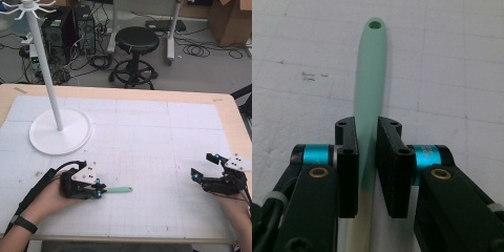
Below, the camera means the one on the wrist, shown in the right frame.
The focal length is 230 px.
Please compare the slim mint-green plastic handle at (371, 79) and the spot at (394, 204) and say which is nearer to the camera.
spot at (394, 204)
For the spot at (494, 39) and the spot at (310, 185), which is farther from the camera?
spot at (494, 39)
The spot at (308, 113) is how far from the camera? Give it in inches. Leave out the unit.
4.7
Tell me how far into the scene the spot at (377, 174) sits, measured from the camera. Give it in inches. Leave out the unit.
3.7
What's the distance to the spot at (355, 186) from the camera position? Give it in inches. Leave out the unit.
2.9
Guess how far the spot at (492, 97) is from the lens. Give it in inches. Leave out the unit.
5.2
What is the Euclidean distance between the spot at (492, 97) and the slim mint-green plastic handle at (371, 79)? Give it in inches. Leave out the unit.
2.6
